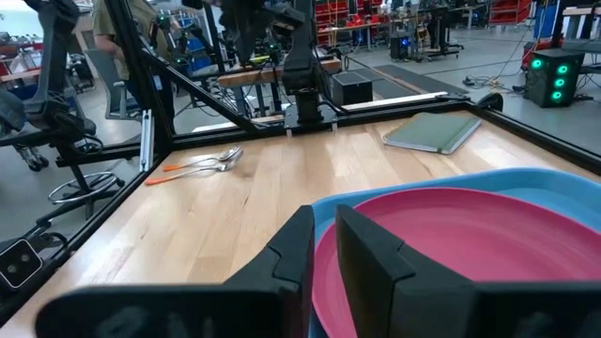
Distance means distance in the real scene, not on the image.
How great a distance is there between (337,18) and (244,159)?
182.63 inches

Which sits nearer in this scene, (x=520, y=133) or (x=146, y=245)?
(x=146, y=245)

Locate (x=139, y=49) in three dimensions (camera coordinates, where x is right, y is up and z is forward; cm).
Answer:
(-35.8, 26.8, 67.5)

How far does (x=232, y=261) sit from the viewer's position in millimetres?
352

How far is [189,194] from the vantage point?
52.4 cm

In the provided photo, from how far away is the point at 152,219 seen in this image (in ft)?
1.535

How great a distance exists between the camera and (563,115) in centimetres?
273.3

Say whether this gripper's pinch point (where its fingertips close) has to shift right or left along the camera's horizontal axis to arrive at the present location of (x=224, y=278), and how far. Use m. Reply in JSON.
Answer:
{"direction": "left", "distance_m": 0.091}

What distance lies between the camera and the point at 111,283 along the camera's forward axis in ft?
1.135

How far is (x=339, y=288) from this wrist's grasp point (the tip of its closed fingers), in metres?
0.188

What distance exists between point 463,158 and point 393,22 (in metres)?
4.878

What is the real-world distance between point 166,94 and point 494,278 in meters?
0.783

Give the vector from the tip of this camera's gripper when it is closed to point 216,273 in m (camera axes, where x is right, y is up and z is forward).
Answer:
(-0.102, -0.095, 0.225)

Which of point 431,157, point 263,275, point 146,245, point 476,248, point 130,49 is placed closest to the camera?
point 263,275

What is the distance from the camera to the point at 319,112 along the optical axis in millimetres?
741

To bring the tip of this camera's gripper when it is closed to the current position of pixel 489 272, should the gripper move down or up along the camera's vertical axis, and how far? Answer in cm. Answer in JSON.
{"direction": "down", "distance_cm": 7.6}

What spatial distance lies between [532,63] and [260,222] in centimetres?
371.9

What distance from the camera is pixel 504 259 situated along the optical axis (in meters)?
0.289

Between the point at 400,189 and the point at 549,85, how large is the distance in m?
3.464

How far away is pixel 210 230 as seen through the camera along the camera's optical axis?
41.8cm

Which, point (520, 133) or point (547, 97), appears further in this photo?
point (547, 97)

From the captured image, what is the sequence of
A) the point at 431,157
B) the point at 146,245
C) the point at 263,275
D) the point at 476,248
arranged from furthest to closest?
1. the point at 431,157
2. the point at 146,245
3. the point at 476,248
4. the point at 263,275

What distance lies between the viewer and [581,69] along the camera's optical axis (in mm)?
2932

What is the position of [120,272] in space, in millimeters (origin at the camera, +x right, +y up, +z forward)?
(-214, -123, 361)

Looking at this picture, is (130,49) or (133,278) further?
(130,49)

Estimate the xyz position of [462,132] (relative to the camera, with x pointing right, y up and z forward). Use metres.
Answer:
(0.308, 0.070, 0.577)

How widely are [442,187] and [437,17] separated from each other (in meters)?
5.123
